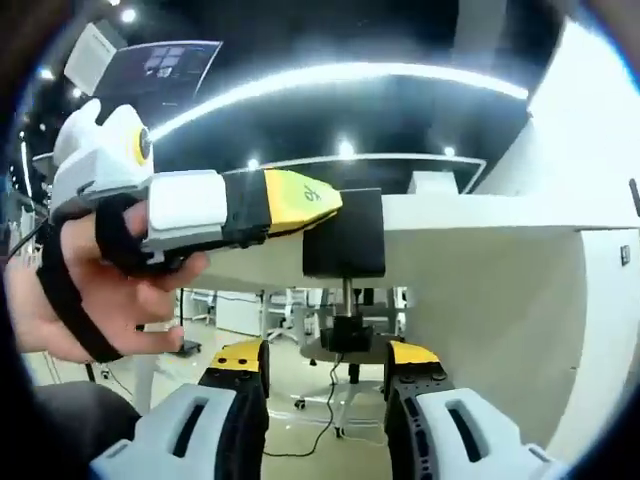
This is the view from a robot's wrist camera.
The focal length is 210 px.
1. How far do you reckon pixel (318, 262) is from pixel (182, 233) in mm?
81
2. Give me the depth of pixel (249, 205). [mm]
84
3. What's the depth to pixel (182, 233) in mm?
67
4. depth check: pixel (394, 114) beyond pixel (314, 89)? (Y/N)
Y
